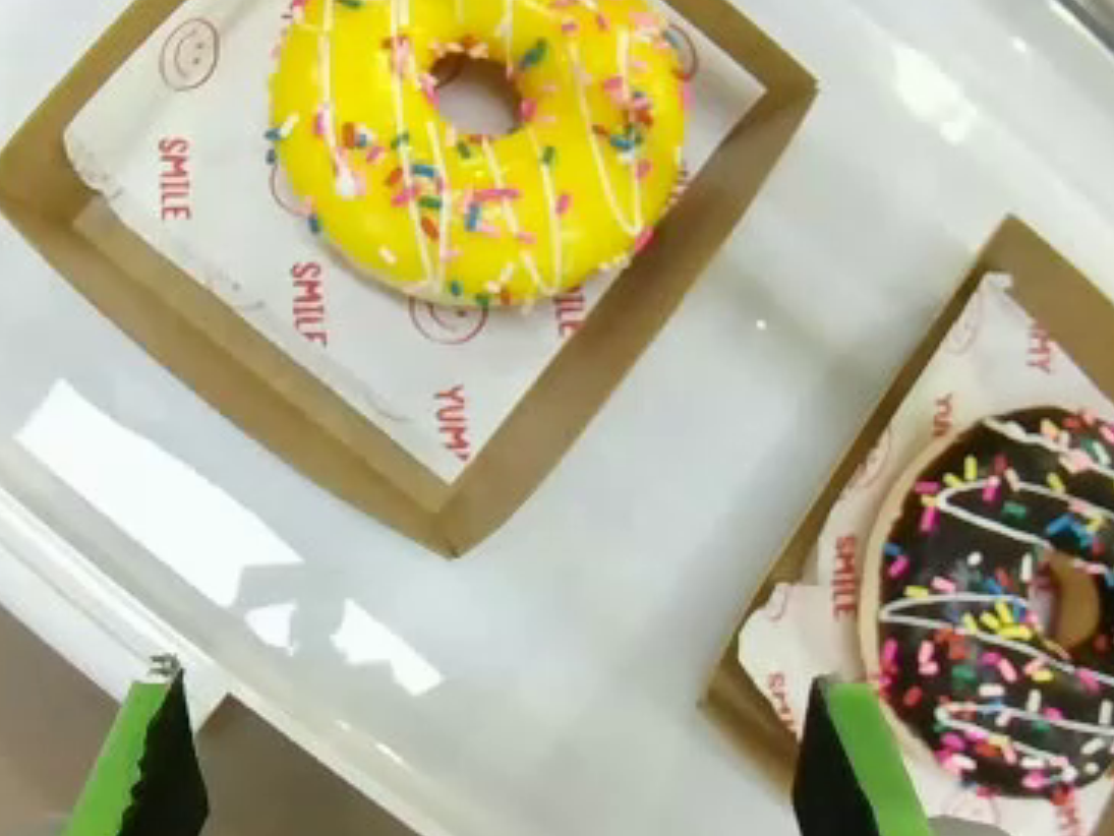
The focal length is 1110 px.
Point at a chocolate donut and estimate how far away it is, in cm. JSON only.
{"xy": [1039, 486], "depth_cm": 22.7}
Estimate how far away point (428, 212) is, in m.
0.225
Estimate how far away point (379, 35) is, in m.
0.230
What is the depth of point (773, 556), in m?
0.254
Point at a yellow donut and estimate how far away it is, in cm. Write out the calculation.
Position in the image: (450, 215)
Edge pixels: (272, 81), (679, 143)
Apparent span = sqrt((679 - 272)**2 + (143 - 81)**2) = 412 px
True span ~ 9.0 cm
Depth = focal length * true span / apparent span = 1110 * 9.0 / 412 = 24.2 cm
